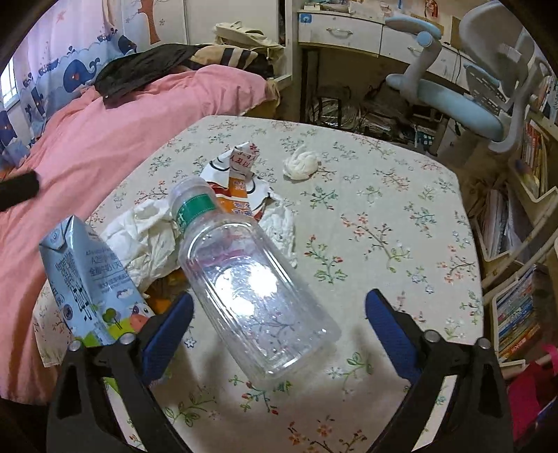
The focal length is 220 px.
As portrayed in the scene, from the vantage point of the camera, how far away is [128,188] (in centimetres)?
25.4

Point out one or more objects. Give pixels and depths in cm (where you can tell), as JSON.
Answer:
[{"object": "flowered tablecloth", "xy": [384, 227], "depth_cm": 21.1}, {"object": "clear plastic bottle", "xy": [251, 279]}, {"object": "pink blanket", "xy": [105, 122]}, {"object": "blue-grey chair", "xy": [453, 105]}, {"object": "white tissue ball", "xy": [302, 164], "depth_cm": 25.6}, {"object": "torn orange-and-white wrapper", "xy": [237, 174], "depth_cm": 21.5}]

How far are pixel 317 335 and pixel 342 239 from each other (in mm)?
120

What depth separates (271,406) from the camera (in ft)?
0.368

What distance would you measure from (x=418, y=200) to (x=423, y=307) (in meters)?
0.150

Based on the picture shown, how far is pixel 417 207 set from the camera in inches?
8.98

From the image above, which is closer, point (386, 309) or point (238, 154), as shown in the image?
point (386, 309)

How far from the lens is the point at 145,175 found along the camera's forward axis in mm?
273

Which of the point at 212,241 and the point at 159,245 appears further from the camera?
the point at 159,245

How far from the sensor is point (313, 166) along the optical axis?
0.260 meters

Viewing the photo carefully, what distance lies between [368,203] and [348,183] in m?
0.039

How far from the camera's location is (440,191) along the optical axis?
0.815 feet

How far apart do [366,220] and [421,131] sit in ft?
4.267

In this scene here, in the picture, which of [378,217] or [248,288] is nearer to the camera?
[248,288]

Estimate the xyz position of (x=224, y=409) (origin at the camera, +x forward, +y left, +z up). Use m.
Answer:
(0.108, 0.038, -0.122)

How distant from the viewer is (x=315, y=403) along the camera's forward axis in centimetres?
11.2

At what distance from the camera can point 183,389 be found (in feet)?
0.379

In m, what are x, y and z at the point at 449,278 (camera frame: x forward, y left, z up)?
(0.165, -0.174, -0.045)
